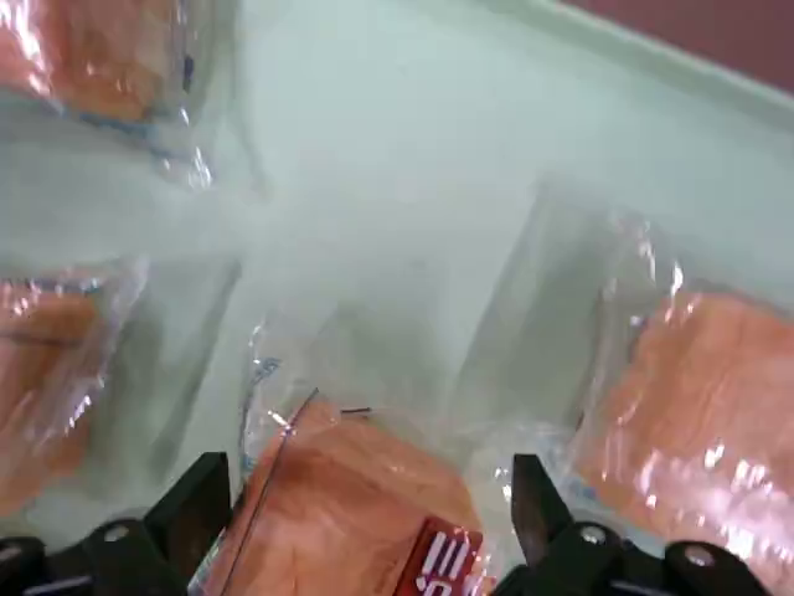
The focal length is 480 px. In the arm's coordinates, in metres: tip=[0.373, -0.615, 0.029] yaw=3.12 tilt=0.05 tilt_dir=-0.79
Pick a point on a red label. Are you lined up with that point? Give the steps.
Red label: pixel (442, 559)
Where the gripper would land: (373, 461)
Gap right in the picture ~ 0.021 m
Gap up in the picture ~ -0.016 m
Picture right, in the arm's axes = (cos(yaw), sin(yaw)) = (cos(3.12), sin(3.12)) = (-1.000, 0.022)
Picture up, in the arm's axes = (-sin(yaw), cos(yaw)) = (-0.022, -1.000)
Move = gap right * picture right + gap up * picture up = 0.021 * (-1.000, 0.022) + (-0.016) * (-0.022, -1.000) = (-0.021, 0.016) m
Target = tip + move = (0.373, -0.615) + (-0.021, 0.016) = (0.352, -0.599) m
Length of the move = sqrt((-0.021)**2 + 0.016**2) = 0.026 m
Lined up (within 0.02 m)? 0.026 >= 0.02, so no
